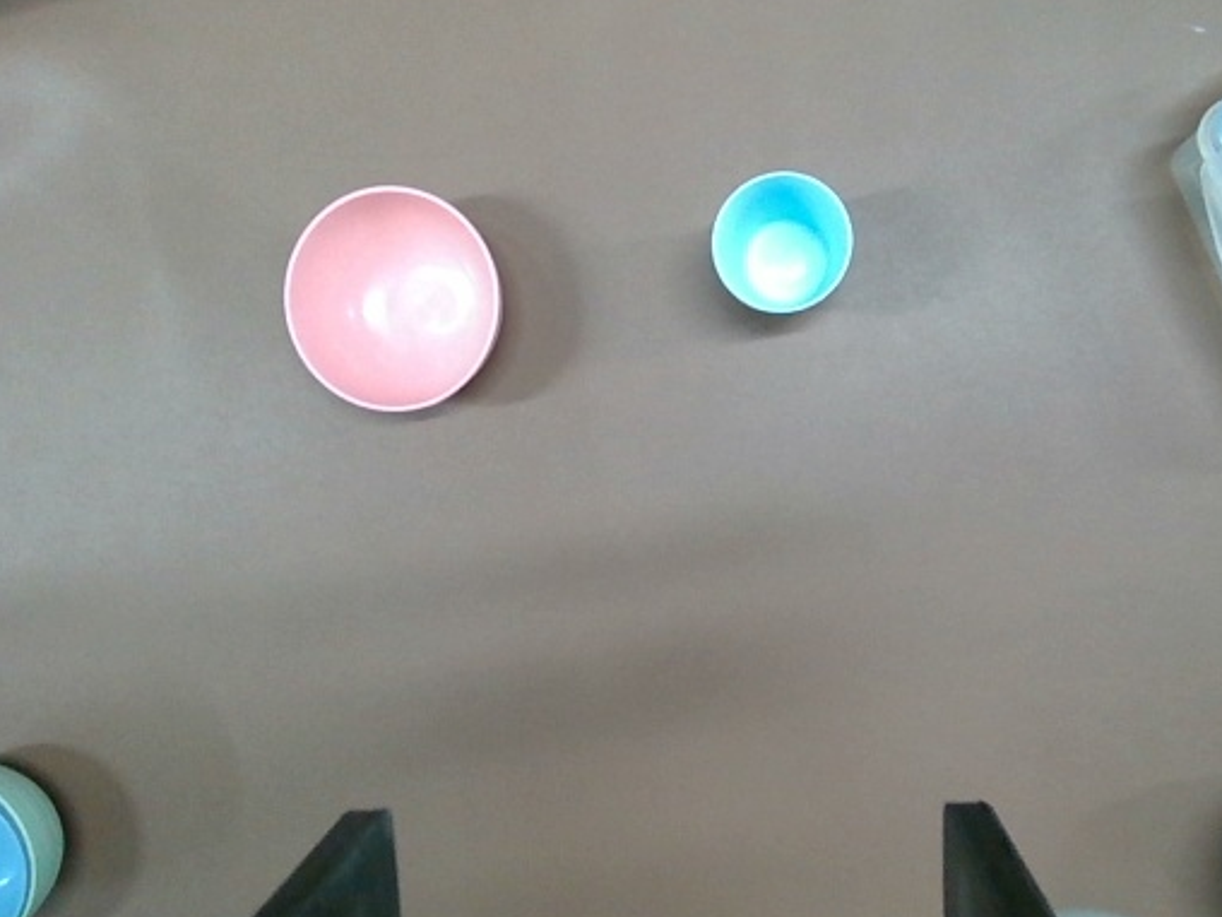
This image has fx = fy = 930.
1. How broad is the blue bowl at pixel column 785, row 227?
8.2cm
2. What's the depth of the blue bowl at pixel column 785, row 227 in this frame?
56.9cm
